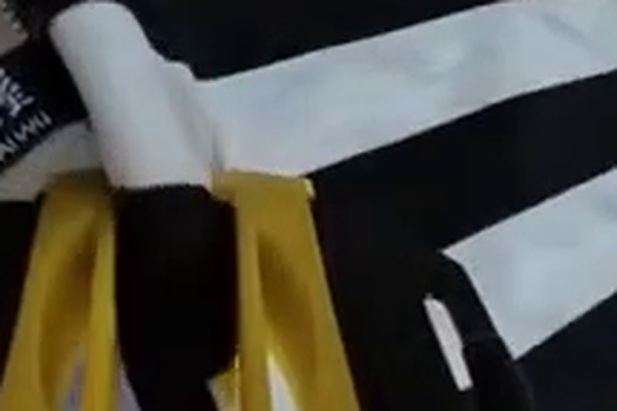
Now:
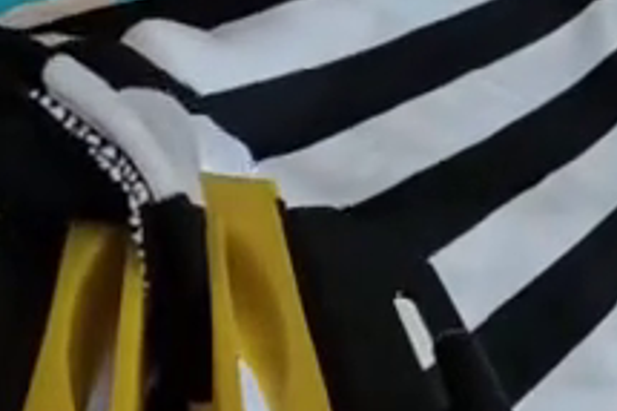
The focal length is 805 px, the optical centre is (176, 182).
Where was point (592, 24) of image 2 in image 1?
out of view
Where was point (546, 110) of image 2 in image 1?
out of view
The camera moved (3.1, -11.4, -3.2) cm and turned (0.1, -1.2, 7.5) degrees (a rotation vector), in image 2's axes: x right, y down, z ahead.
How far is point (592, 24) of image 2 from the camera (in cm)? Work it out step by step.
Same point in image 1: out of view, so can't triangulate
Depth by eye ~ 46.0 cm
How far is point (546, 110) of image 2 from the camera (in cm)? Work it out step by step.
Same point in image 1: out of view, so can't triangulate
Depth by eye ~ 39.1 cm
